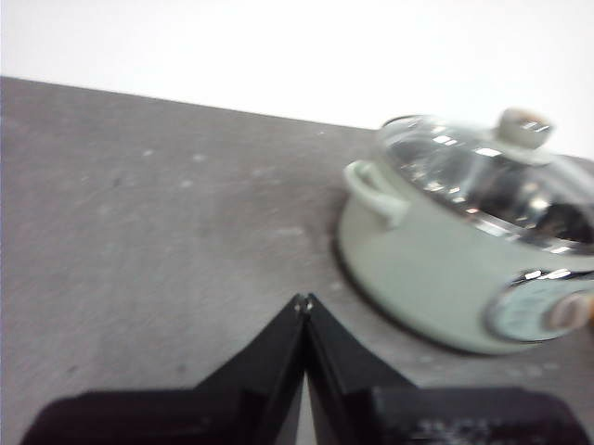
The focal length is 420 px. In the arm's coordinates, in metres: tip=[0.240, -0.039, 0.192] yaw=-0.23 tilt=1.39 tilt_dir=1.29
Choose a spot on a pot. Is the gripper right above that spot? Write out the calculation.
Pot: at (467, 224)
Going straight down, the gripper lands: below the picture
Error right in the picture ≈ 0.136 m
Error up in the picture ≈ 0.169 m
Picture right, in the arm's axes = (cos(yaw), sin(yaw)) = (cos(-0.23), sin(-0.23)) = (0.974, -0.228)
Picture up, in the arm's axes = (-sin(yaw), cos(yaw)) = (0.228, 0.974)
Move = error right · picture right + error up · picture up = 0.136 · (0.974, -0.228) + 0.169 · (0.228, 0.974) = (0.171, 0.134) m
New position = tip + move = (0.240, -0.039) + (0.171, 0.134) = (0.411, 0.095) m
Distance to move = √(0.171² + 0.134²) = 0.217 m
Lined up (within 0.02 m)? 0.217 ≥ 0.02, so no
